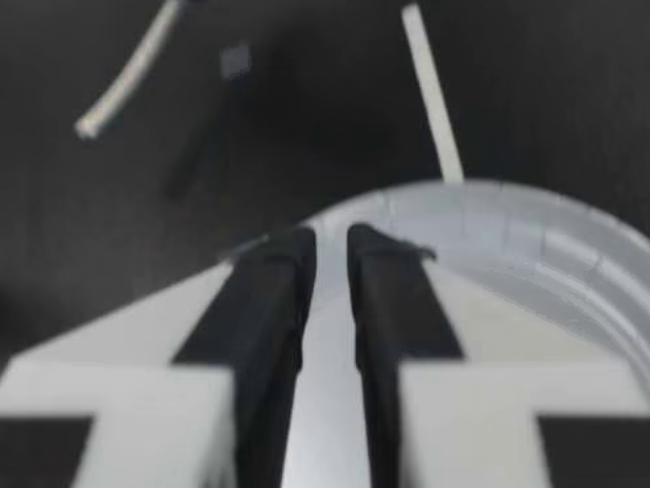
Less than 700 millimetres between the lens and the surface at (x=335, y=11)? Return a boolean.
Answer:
true
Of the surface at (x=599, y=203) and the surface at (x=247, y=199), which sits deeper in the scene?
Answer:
the surface at (x=247, y=199)
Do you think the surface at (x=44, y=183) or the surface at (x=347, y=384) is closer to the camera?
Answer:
the surface at (x=347, y=384)
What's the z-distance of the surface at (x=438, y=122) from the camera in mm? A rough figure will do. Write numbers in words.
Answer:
four hundred twenty-three millimetres
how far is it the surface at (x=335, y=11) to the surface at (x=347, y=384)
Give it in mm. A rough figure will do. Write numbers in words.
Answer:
two hundred twenty-six millimetres
